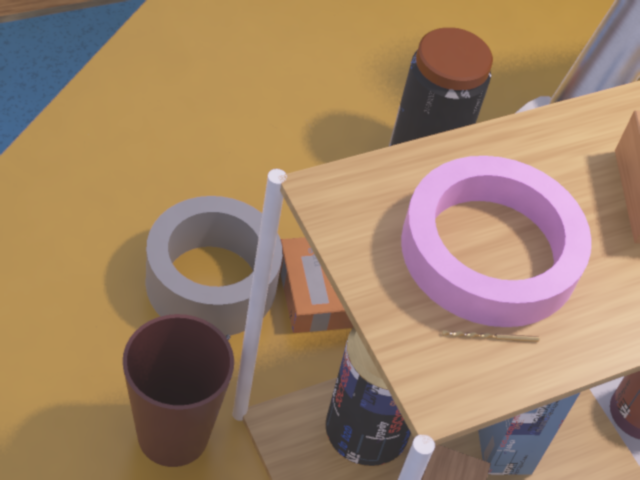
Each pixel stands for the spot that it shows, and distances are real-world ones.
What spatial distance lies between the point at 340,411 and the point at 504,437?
0.399 feet

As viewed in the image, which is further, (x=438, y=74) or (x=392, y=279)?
(x=438, y=74)

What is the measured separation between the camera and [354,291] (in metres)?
0.676

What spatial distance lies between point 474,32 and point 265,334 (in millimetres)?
442

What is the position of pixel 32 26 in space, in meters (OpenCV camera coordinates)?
(-0.560, -0.416, 2.356)

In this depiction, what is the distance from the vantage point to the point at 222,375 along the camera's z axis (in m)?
0.872

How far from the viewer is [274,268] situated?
0.977m

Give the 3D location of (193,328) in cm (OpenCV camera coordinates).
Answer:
(-9.1, 6.4, 87.2)

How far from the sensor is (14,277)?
99.6cm

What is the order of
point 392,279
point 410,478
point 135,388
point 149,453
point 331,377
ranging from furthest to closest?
1. point 331,377
2. point 149,453
3. point 135,388
4. point 392,279
5. point 410,478

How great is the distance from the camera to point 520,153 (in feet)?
2.485

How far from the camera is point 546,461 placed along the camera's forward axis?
0.948m

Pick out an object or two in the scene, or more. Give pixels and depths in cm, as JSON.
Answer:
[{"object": "jar", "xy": [443, 85], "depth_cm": 99.9}]

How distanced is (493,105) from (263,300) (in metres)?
0.465

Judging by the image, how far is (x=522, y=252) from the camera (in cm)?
70.9

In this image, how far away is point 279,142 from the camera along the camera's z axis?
112.5 centimetres

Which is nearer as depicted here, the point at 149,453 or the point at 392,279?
the point at 392,279

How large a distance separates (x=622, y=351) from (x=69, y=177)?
0.566 m
